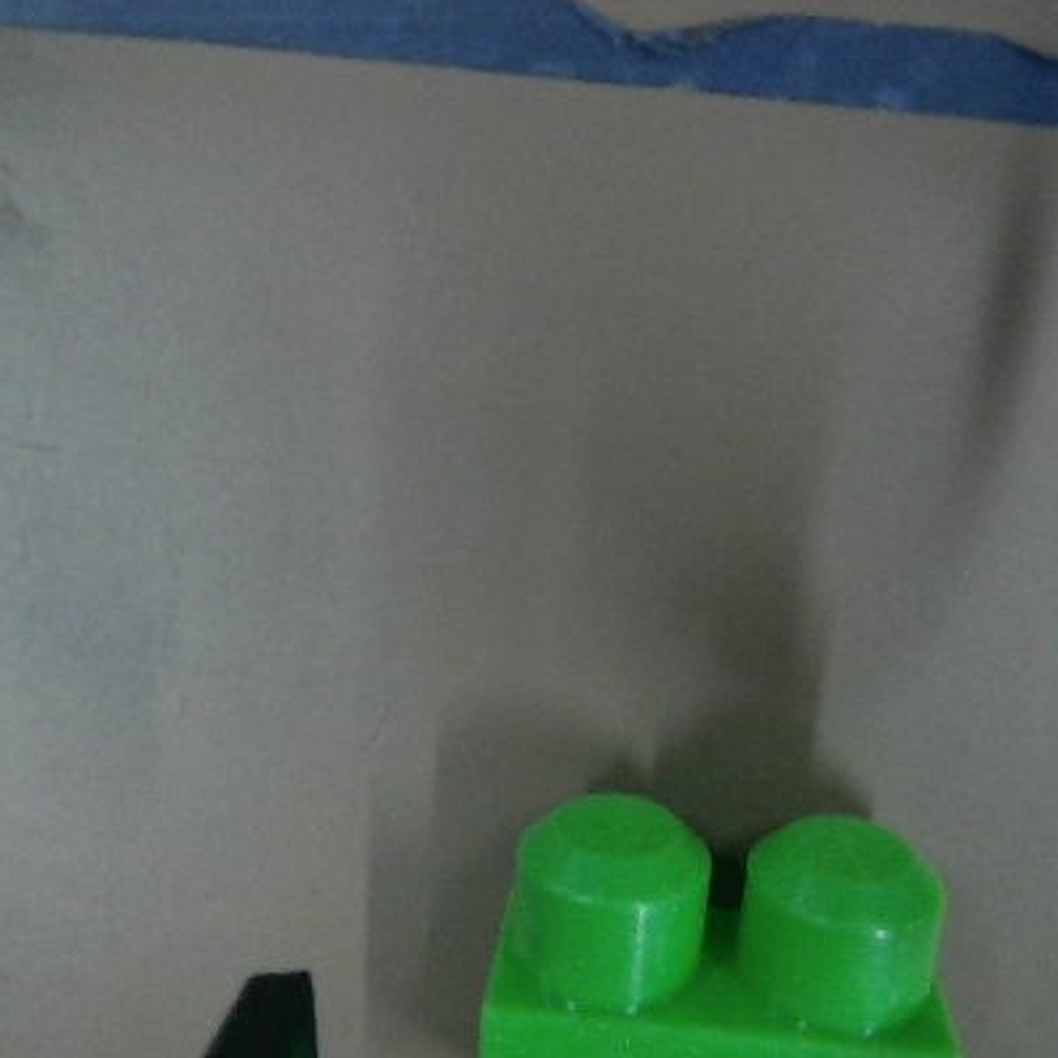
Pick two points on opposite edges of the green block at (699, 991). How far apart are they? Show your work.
True size ≈ 6.0 cm
Edge pixels: (489, 991), (936, 991)
Size in pixels = 936 - 489 = 447 px
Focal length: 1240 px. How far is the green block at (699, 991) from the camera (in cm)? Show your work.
Distance = focal length × true size / size in pixels = 1240 × 6.0 / 447 = 16.6 cm
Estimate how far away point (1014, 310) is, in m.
0.162
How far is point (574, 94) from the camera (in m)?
0.157
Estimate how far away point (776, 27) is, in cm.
15.3
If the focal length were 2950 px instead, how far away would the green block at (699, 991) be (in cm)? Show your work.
Distance = focal length × true size / size in pixels = 2950 × 6.0 / 447 = 39.6 cm
